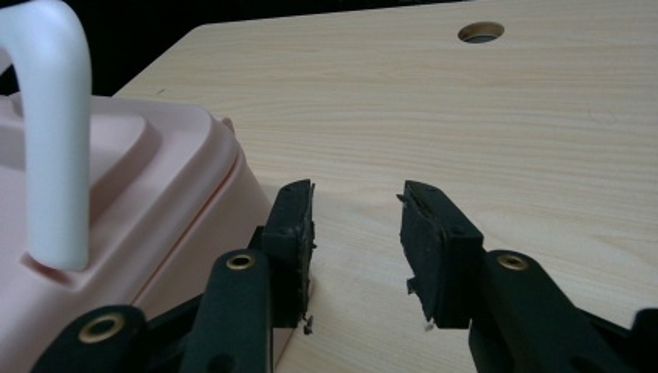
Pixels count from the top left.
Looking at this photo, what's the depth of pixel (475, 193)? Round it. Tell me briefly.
It's 0.25m away.
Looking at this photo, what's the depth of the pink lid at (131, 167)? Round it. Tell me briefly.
It's 0.12m away.
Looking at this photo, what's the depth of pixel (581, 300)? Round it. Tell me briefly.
It's 0.19m away.
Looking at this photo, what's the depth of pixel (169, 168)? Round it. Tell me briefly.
It's 0.12m away.
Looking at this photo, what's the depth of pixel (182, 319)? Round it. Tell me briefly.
It's 0.07m away.
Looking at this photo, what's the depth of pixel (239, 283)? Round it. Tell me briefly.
It's 0.06m away.
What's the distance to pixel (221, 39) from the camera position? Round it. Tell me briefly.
It's roughly 0.59m from the lens.
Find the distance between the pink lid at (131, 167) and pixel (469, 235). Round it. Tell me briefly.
My estimate is 0.12m.
